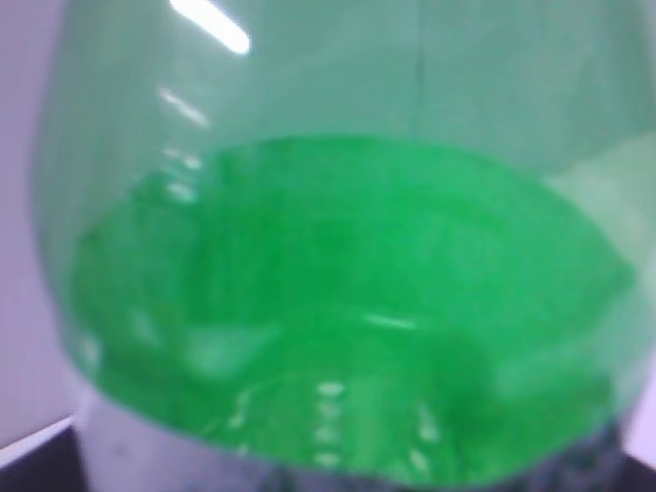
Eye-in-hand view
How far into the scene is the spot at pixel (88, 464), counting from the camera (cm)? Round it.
7 cm

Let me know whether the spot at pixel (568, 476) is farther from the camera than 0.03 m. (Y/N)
Y

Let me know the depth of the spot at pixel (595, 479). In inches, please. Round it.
3 in

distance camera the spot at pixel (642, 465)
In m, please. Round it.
0.07 m

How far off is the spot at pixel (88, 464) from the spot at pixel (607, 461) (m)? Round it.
0.07 m

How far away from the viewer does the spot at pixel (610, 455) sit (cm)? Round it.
8 cm

